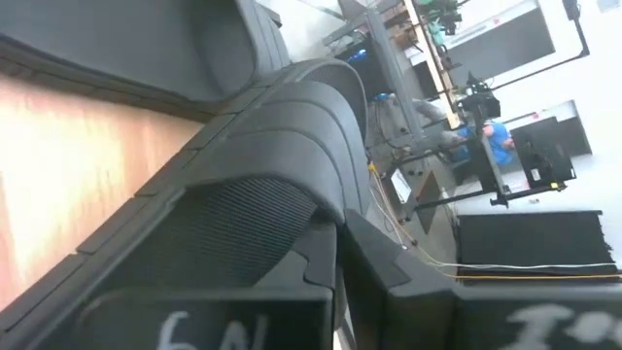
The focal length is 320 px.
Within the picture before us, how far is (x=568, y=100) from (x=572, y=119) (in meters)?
0.197

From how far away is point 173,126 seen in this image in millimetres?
197

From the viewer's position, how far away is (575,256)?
3262mm

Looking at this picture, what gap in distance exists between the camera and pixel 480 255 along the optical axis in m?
3.725

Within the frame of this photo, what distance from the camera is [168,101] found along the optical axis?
183 millimetres

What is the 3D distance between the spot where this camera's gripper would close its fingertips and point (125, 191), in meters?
0.118

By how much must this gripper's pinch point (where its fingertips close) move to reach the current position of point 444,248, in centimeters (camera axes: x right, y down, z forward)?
(160.1, 86.6, 362.2)

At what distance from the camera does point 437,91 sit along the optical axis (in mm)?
2568

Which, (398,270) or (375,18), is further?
(375,18)

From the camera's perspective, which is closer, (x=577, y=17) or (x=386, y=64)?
(x=386, y=64)

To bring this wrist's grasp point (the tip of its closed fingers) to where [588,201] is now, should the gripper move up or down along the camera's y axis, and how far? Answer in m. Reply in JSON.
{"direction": "down", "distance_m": 0.288}

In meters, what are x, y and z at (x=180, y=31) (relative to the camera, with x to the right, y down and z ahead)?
(-0.077, -0.086, 0.192)

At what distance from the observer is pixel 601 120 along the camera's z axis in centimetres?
311.5

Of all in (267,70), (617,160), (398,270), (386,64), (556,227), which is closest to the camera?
(398,270)

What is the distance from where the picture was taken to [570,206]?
347.9 centimetres

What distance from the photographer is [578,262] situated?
3.217 m

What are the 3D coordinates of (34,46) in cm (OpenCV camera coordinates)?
(-10.9, -5.1, 12.6)

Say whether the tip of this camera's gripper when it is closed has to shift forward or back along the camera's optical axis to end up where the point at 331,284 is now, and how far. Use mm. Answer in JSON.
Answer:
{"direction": "back", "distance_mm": 47}

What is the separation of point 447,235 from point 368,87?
93.49 inches

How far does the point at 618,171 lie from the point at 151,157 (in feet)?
14.489

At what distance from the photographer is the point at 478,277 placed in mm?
3557

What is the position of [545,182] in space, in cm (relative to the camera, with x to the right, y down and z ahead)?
(184.0, 7.0, 243.5)

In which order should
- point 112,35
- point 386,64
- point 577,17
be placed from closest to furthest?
point 112,35, point 386,64, point 577,17

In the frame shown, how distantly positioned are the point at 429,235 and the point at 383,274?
3665 mm

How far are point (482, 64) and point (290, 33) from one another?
2150mm

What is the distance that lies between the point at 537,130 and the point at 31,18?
3.010 metres

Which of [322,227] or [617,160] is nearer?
[322,227]
